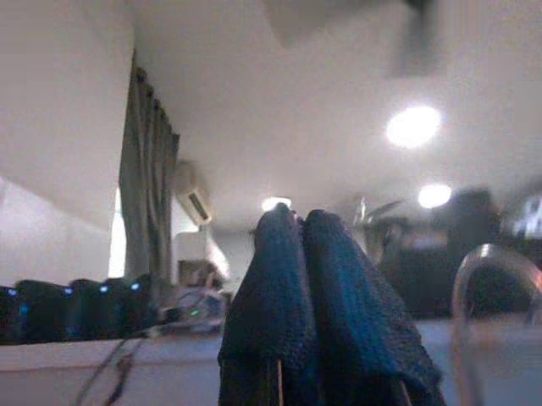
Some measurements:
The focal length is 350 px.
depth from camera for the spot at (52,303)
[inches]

27.5 in

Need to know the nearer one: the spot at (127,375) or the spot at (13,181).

the spot at (127,375)

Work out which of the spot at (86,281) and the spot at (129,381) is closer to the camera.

the spot at (129,381)

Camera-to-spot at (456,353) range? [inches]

22.0 in

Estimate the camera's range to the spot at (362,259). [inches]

2.8 in

